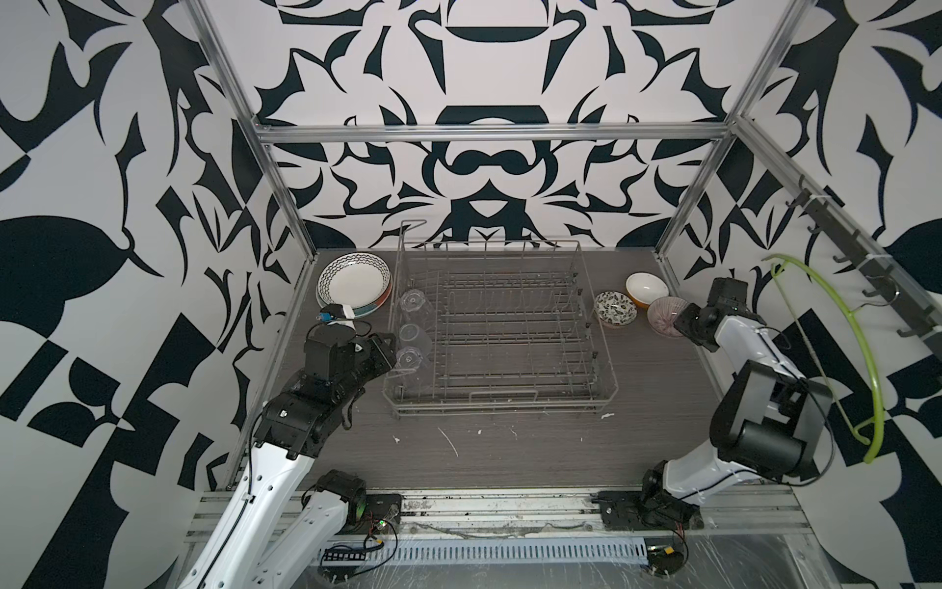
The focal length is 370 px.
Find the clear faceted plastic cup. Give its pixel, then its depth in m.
(455, 366), 0.987 m
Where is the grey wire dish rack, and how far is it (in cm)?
(486, 327), 100.0 cm
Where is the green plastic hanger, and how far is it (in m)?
(774, 268), 0.800 m
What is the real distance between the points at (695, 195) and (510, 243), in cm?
56.7
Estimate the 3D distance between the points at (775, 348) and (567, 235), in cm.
74.7
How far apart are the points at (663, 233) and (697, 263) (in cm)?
16.5
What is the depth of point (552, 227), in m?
1.217
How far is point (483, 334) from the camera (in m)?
0.943
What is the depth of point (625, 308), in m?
1.048
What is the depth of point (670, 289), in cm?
117.1
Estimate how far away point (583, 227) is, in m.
1.220
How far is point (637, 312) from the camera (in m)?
1.012
